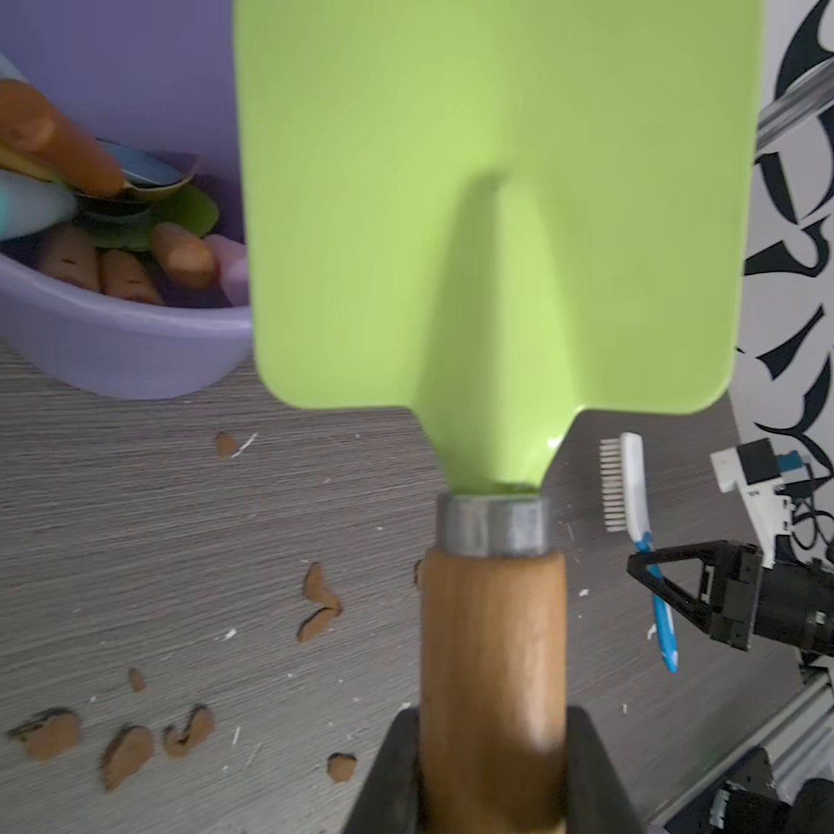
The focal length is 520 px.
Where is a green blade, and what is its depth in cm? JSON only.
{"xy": [496, 157], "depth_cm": 6.8}
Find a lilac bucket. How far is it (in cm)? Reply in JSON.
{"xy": [129, 66], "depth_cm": 28.4}
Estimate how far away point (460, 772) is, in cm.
6.7
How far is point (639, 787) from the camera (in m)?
0.503
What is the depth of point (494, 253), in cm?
6.8
